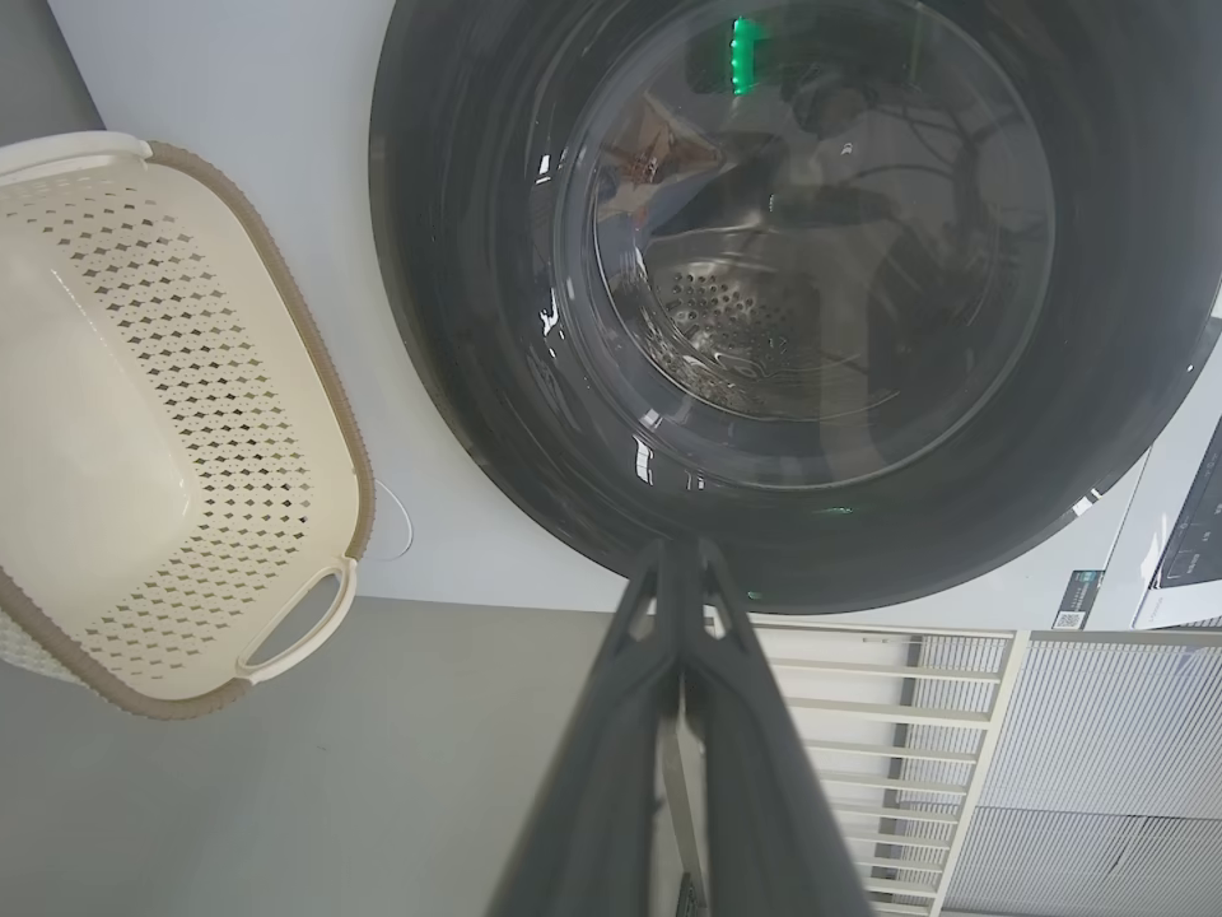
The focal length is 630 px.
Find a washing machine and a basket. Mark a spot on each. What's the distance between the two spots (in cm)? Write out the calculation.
Washing machine: at (819, 282), depth ~ 37.3 cm
Basket: at (129, 488), depth ~ 39.7 cm
Difference across the image ~ 46.1 cm
Depth difference = 39.7 - 37.3 = 2.4 cm
Total distance = sqrt(difference across the image**2 + depth difference**2) = sqrt(46.1**2 + 2.4**2) = 46.2 cm
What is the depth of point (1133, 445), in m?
0.34
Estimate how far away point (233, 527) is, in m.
0.44
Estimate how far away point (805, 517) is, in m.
0.42
